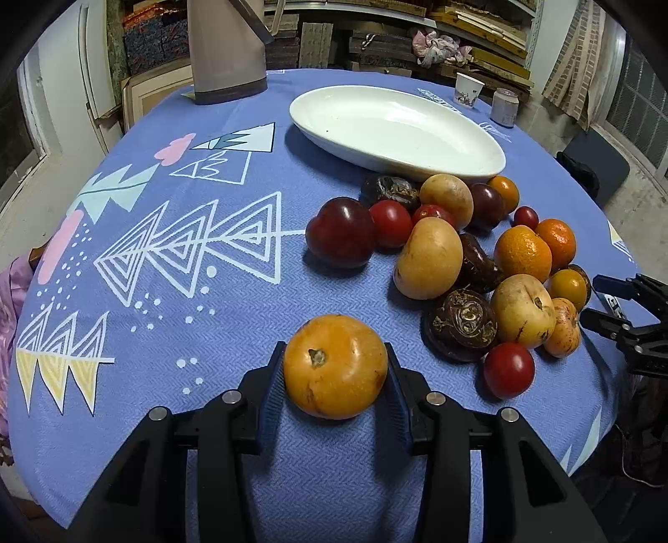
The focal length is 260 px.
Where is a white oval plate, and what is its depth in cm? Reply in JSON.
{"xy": [383, 130], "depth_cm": 26.9}
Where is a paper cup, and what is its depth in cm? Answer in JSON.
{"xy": [467, 89], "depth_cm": 41.5}
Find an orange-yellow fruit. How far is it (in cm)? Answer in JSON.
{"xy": [335, 361], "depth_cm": 9.1}
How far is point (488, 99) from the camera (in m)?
1.063
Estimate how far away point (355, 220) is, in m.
0.134
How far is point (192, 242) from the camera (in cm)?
16.2
